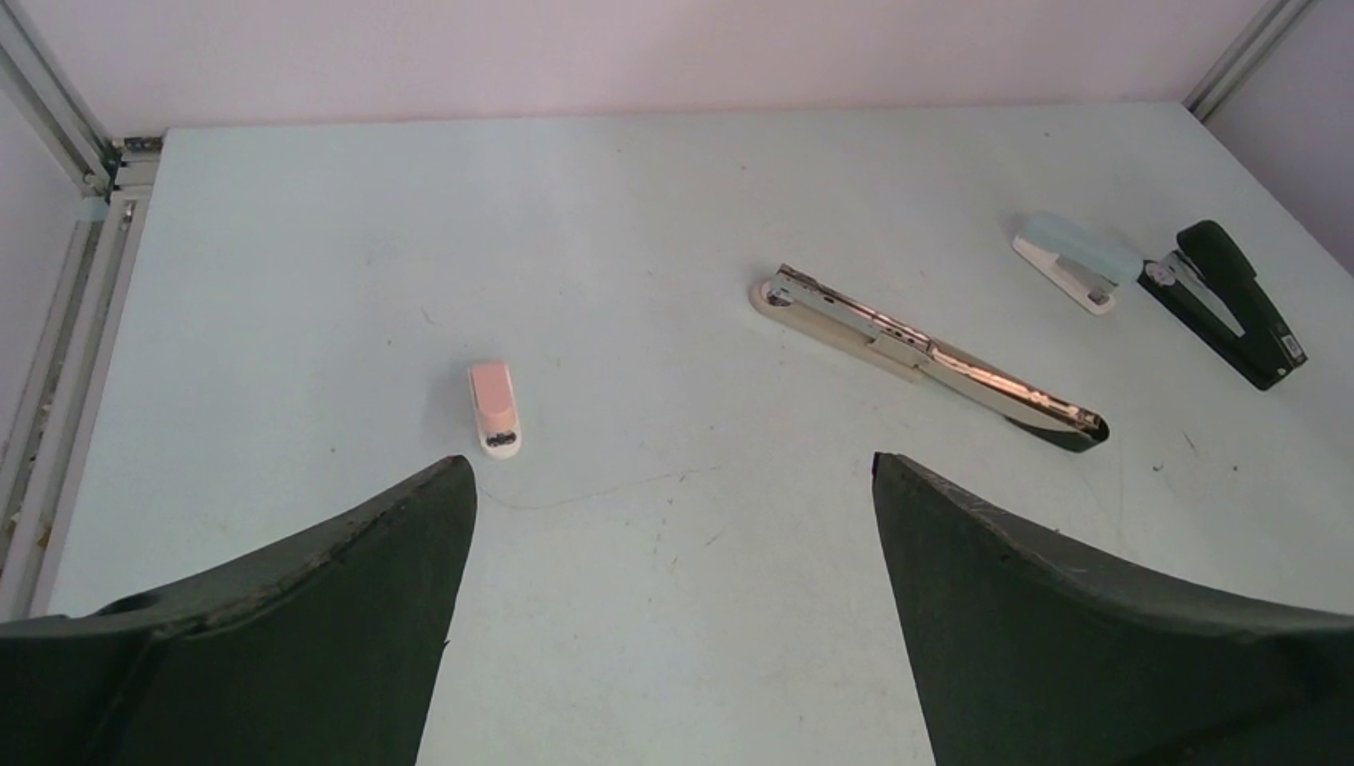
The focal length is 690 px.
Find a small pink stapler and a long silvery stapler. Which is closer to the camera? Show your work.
Small pink stapler: at (490, 383), depth: about 44.9 cm
Long silvery stapler: at (792, 299), depth: about 54.6 cm
Compare the depths: 44.9 < 54.6
Closer to the camera: small pink stapler
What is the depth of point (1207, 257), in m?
0.59
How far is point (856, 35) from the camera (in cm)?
66.7
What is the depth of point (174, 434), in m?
0.44
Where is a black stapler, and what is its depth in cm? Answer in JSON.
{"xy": [1201, 280], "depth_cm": 60.0}
